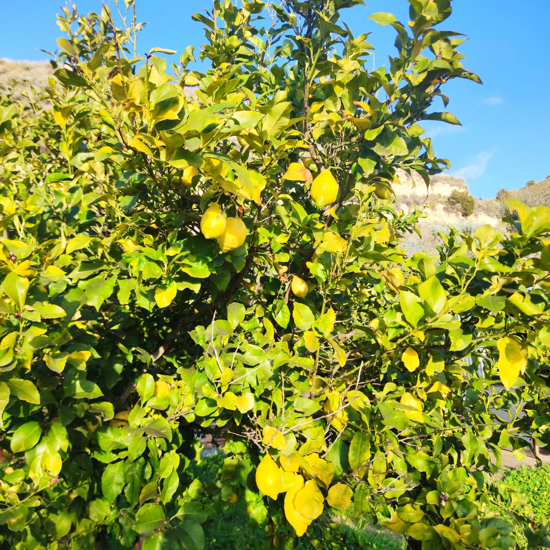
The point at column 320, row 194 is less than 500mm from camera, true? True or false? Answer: false
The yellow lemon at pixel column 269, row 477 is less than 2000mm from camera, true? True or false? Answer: true
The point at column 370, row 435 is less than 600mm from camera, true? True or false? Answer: false
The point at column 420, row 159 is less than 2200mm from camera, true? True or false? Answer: true
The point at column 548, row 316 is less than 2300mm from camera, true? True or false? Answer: true
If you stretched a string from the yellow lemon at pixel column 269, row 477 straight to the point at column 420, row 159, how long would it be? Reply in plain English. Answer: Looks like 868mm.
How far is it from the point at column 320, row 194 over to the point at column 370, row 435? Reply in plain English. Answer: Somewhere around 567mm.
